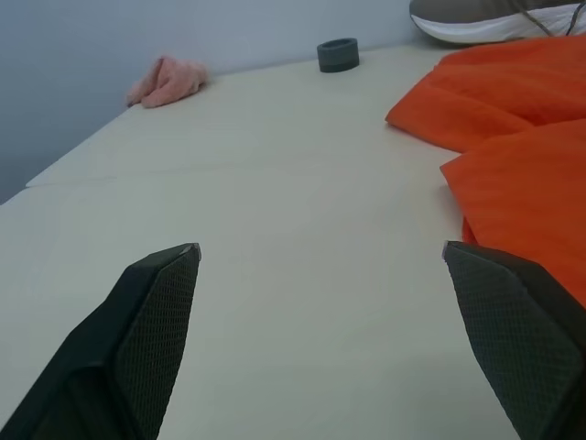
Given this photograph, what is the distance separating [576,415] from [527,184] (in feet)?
0.586

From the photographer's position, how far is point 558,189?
0.195 m

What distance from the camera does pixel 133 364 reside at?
62 mm

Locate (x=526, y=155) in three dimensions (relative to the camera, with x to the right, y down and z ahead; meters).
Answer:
(0.144, -0.041, 0.220)

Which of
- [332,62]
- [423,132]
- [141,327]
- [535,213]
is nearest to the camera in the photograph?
[141,327]

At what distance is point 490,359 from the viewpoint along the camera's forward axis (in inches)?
3.11

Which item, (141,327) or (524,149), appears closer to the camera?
(141,327)

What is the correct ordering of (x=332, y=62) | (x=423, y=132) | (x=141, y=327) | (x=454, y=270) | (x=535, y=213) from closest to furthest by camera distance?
(x=141, y=327)
(x=454, y=270)
(x=535, y=213)
(x=423, y=132)
(x=332, y=62)

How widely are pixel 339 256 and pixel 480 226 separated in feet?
0.261

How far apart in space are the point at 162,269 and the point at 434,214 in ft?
0.657

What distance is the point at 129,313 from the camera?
0.210 ft

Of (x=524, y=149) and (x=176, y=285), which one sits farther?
(x=524, y=149)

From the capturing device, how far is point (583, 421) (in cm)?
5.6

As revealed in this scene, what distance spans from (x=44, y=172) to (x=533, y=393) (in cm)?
55.5

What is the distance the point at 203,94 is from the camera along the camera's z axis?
604 mm

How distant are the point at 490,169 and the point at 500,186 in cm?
1.8

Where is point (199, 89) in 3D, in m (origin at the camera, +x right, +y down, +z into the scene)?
(-0.167, -0.236, 0.638)

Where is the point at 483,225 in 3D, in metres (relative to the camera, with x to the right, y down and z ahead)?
(0.103, 0.002, 0.192)

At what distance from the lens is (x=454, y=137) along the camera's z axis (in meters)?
0.297

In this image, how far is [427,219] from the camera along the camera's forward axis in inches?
9.17

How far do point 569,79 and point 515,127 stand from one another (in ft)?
0.239

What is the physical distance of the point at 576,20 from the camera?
42.2cm

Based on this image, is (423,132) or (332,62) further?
(332,62)
